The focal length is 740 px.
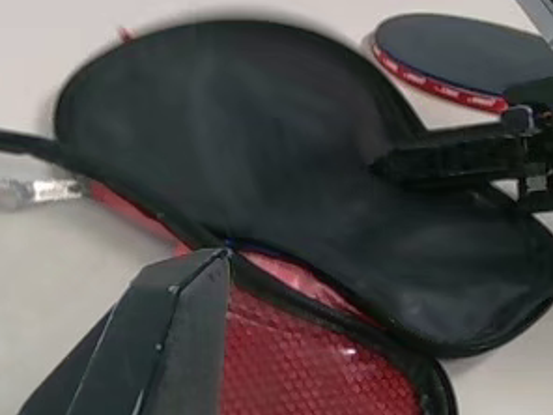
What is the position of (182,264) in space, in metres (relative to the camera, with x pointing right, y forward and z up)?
(-0.011, 0.090, -0.007)

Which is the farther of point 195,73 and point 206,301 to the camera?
point 195,73

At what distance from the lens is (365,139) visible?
1.324 feet

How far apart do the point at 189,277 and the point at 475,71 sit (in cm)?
48.3

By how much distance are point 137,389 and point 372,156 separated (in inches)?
13.26

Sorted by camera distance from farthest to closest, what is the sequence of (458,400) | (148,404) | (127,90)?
(127,90) → (458,400) → (148,404)

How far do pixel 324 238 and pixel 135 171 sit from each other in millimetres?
97

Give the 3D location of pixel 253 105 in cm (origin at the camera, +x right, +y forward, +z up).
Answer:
(-1.2, 41.1, 5.6)

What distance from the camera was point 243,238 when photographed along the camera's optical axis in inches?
12.77

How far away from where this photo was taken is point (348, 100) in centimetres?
42.8

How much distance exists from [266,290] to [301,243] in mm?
43

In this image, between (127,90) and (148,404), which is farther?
(127,90)

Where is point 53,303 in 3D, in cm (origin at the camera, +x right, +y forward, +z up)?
(-8.6, 29.3, -3.8)

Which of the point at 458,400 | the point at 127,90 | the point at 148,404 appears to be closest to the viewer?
the point at 148,404

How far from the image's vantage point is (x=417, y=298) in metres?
0.311

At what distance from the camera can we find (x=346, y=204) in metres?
0.358

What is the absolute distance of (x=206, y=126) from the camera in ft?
1.294

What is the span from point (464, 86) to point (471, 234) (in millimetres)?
183

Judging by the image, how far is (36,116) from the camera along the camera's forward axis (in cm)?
40.1

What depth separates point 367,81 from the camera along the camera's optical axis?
44.7 cm

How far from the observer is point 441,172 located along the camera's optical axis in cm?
35.9

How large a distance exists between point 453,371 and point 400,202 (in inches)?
4.16

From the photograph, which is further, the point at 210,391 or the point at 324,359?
the point at 324,359
